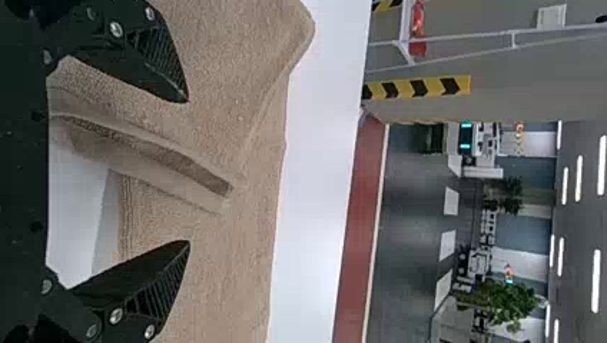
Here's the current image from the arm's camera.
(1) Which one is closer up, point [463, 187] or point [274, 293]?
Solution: point [274, 293]
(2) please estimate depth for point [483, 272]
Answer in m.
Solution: 8.12
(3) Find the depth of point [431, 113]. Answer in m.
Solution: 2.39
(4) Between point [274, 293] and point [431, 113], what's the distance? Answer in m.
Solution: 2.32
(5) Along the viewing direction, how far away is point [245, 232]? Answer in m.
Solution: 0.31
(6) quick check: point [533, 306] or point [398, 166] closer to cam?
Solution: point [398, 166]
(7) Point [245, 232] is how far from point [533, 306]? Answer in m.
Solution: 9.75
